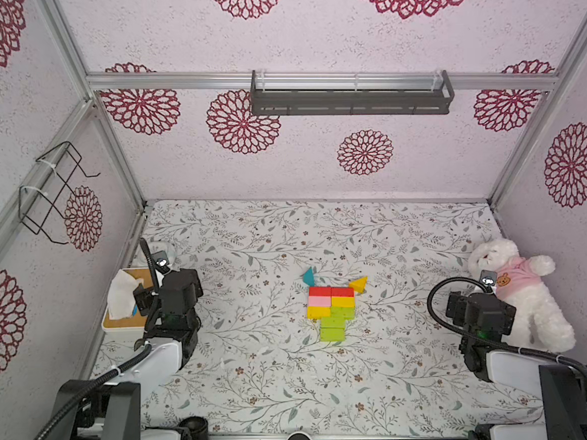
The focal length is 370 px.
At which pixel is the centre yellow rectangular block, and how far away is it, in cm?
(346, 300), 99.5 cm
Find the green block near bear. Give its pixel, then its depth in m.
(347, 312), 0.965 m
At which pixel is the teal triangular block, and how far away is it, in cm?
(308, 277), 103.8 cm
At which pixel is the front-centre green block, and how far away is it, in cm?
(328, 321), 95.2 cm
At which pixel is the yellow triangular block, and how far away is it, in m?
(359, 285), 1.021 m
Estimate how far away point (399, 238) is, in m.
1.144
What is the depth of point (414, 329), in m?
0.953
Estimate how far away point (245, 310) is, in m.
0.990
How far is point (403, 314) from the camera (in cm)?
97.9
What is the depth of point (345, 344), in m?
0.931
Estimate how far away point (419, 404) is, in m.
0.837
